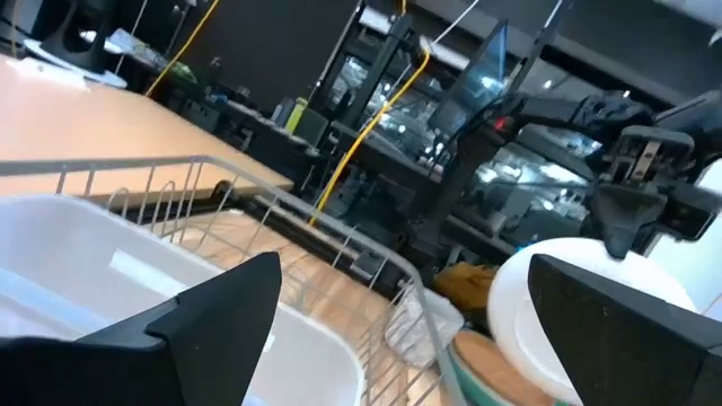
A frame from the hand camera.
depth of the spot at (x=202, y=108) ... 2.51 metres.
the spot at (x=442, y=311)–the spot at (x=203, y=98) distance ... 2.41 metres.
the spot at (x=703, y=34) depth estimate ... 2.84 metres.
